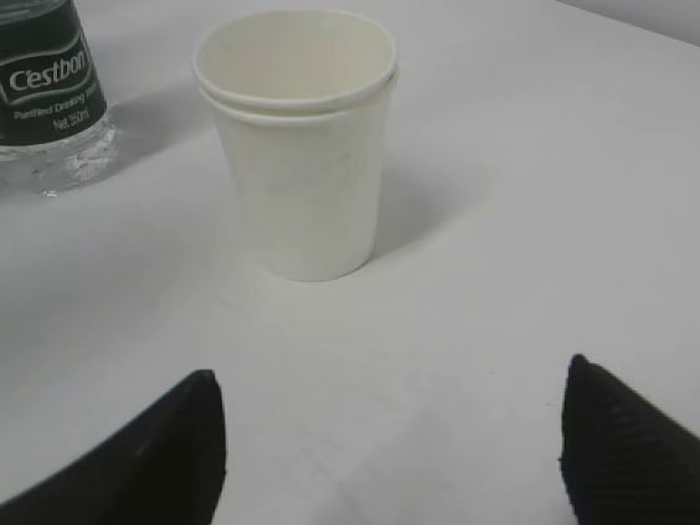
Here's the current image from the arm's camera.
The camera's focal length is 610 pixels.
Q: The cup at (x=299, y=163) left of the gripper?
a: Yes
b: No
A: a
Q: Compute the up-down displacement of the cup at (x=299, y=163) from the gripper's pointing axis in the end effector's frame.
a: 2.3 centimeters down
b: 2.3 centimeters up
A: b
Q: In the direction the fingers point, how far is the cup at (x=299, y=163) ahead of the jaws?
a: 36.4 centimeters
b: 23.9 centimeters
c: 15.6 centimeters
d: 10.3 centimeters
A: d
